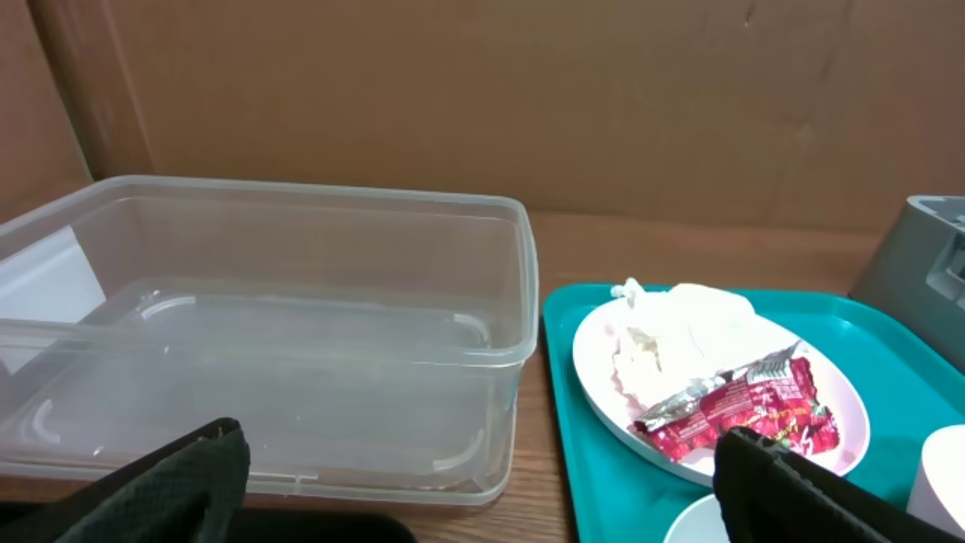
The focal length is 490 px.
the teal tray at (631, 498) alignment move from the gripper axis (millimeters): 82 right, 159 down
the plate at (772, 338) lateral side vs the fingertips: right
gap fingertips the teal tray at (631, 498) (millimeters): 214
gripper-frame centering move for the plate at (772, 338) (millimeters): 221 right, 136 down
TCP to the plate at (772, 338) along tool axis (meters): 0.242
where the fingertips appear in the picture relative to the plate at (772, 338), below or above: below
